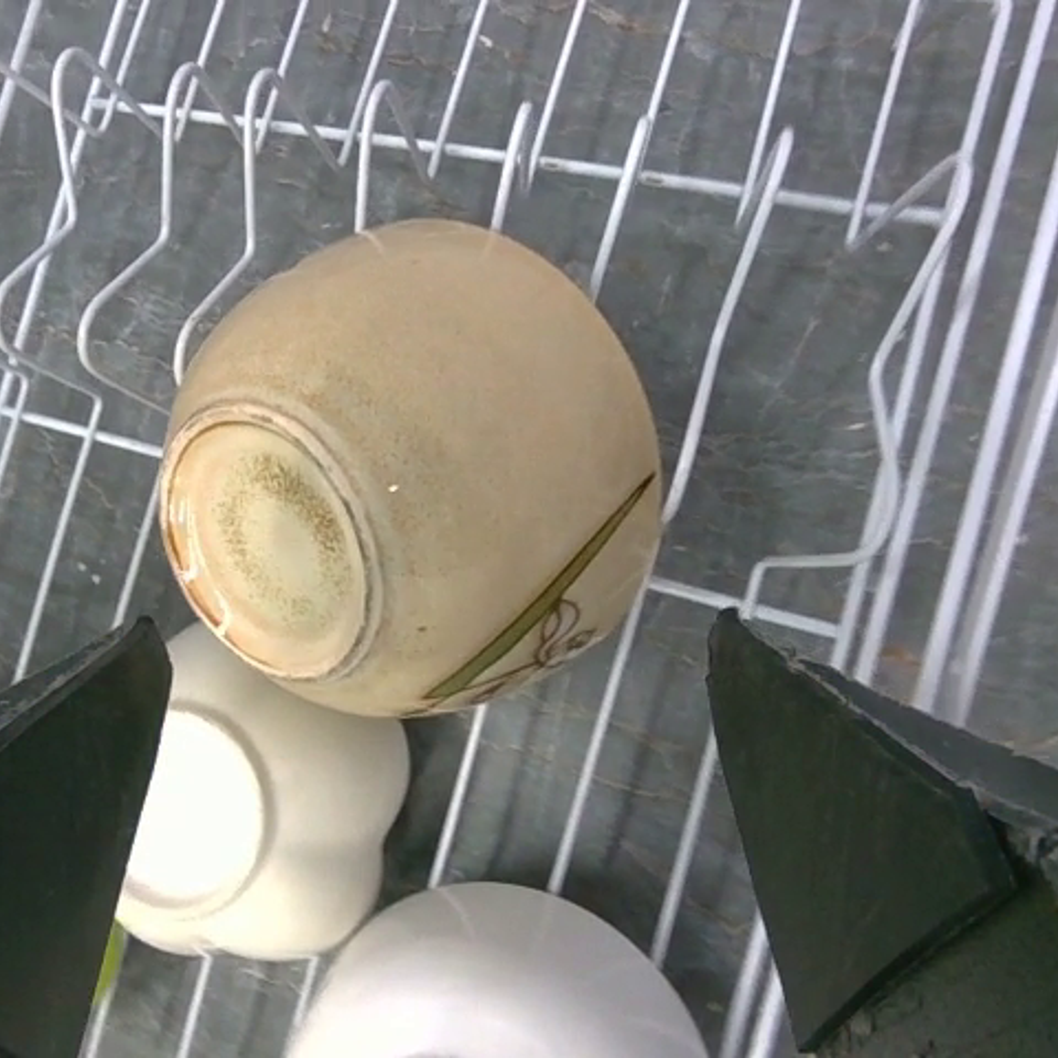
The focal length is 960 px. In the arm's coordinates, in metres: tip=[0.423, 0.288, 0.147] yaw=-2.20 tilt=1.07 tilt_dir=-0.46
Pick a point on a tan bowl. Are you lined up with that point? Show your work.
Tan bowl: at (413, 490)
Going straight down, the gripper lands at: (498, 648)
Offset right in the picture: about -0.011 m
Offset up in the picture: about 0.028 m
Picture right, in the arm's axes = (cos(yaw), sin(yaw)) = (cos(-2.20), sin(-2.20)) = (-0.589, -0.808)
Picture up, in the arm's axes = (-sin(yaw), cos(yaw)) = (0.808, -0.589)
Move = offset right * picture right + offset up * picture up = -0.011 * (-0.589, -0.808) + 0.028 * (0.808, -0.589) = (0.029, -0.008) m
New position = tip + move = (0.423, 0.288) + (0.029, -0.008) = (0.452, 0.280) m
Distance to move = sqrt(0.029^2 + (-0.008)^2) = 0.030 m
Lined up (within 0.02 m)? 0.030 >= 0.02, so no
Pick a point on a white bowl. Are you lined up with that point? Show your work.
White bowl: at (486, 970)
Going straight down, the gripper lands at: (498, 648)
Offset right in the picture: about -0.013 m
Offset up in the picture: about -0.071 m
Picture right, in the arm's axes = (cos(yaw), sin(yaw)) = (cos(-2.20), sin(-2.20)) = (-0.589, -0.808)
Picture up, in the arm's axes = (-sin(yaw), cos(yaw)) = (0.808, -0.589)
Move = offset right * picture right + offset up * picture up = -0.013 * (-0.589, -0.808) + (-0.071) * (0.808, -0.589) = (-0.050, 0.052) m
New position = tip + move = (0.423, 0.288) + (-0.050, 0.052) = (0.373, 0.340) m
Distance to move = sqrt((-0.050)^2 + 0.052^2) = 0.072 m
Lined up (within 0.02 m)? 0.072 >= 0.02, so no
